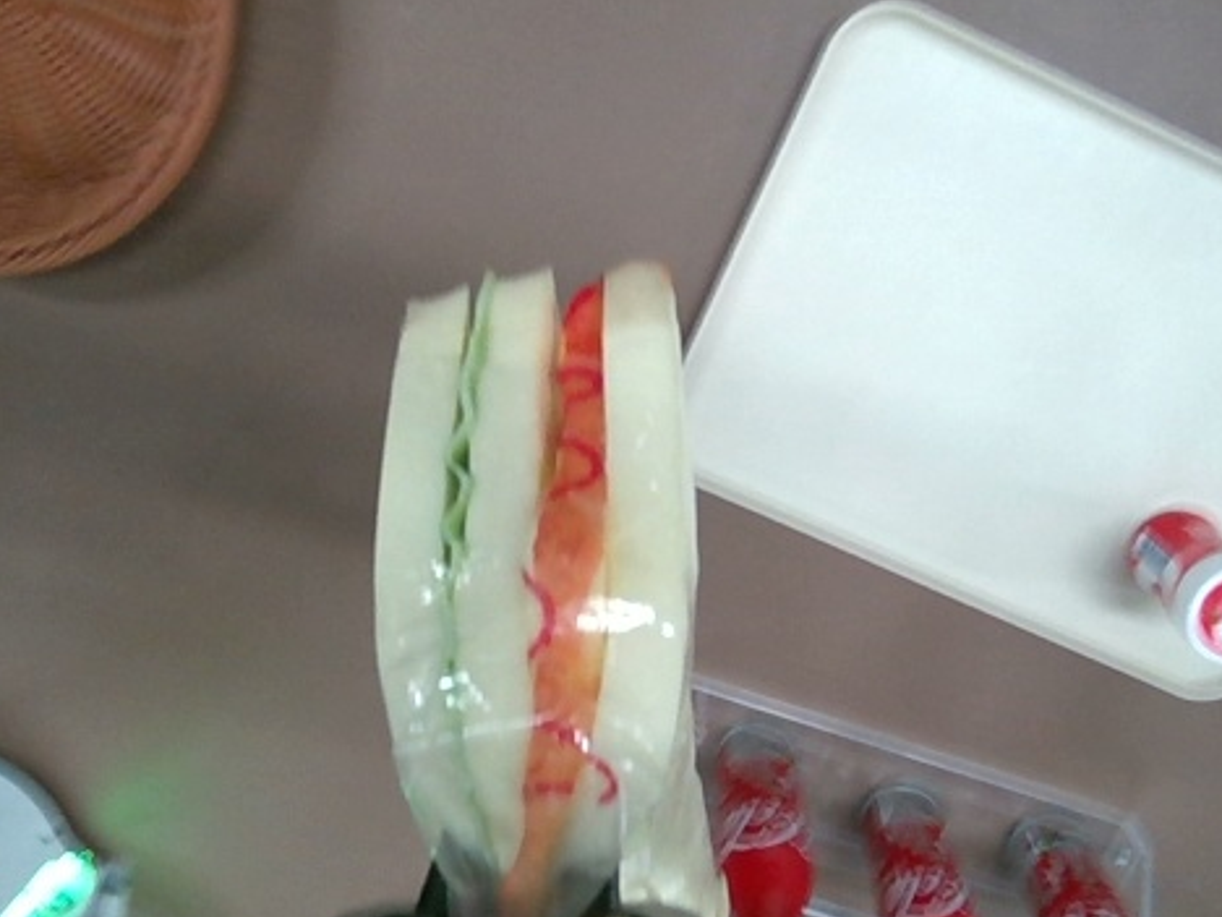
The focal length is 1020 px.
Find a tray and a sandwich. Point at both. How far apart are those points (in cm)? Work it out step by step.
Tray: at (1001, 320), depth ≈ 53.5 cm
Sandwich: at (536, 583), depth ≈ 15.4 cm
Difference in the image plane ≈ 21.8 cm
Depth difference = 53.5 − 15.4 = 38.1 cm
Total distance = √(difference in the image plane² + depth difference²) = √(21.8² + 38.1²) = 43.9 cm
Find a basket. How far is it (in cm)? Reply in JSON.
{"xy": [9, 32], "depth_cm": 50.7}
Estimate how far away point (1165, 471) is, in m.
0.554
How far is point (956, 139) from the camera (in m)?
0.510
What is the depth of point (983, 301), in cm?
53.3
